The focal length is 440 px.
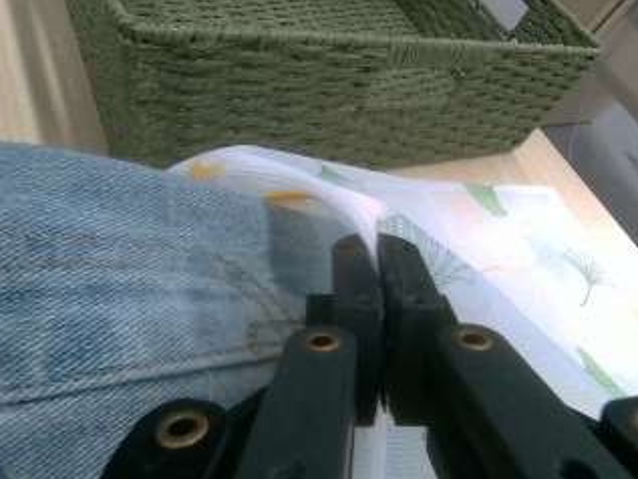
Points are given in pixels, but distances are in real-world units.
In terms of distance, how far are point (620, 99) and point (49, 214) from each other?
1863mm

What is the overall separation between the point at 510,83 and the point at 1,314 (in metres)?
0.38

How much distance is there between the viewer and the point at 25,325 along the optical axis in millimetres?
77

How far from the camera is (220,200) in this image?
0.11 metres

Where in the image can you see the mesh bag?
(508, 240)

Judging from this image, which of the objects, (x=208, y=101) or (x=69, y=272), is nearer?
(x=69, y=272)

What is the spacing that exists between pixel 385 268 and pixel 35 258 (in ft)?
0.22

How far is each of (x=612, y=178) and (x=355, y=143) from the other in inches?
88.82

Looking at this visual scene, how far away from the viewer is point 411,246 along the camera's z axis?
0.354 feet

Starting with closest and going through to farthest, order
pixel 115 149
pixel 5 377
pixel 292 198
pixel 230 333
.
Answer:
pixel 5 377
pixel 230 333
pixel 292 198
pixel 115 149

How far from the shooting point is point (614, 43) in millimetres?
1482

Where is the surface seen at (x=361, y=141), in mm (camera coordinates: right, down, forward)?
(32, -74, 329)

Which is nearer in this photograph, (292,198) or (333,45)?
(292,198)

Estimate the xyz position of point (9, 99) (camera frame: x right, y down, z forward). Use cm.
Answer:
(-20.8, -9.4, 29.7)

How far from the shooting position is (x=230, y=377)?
0.09m

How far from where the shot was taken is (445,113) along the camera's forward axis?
0.35 metres

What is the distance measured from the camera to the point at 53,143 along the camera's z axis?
0.946 feet

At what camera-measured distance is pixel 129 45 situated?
0.20 m
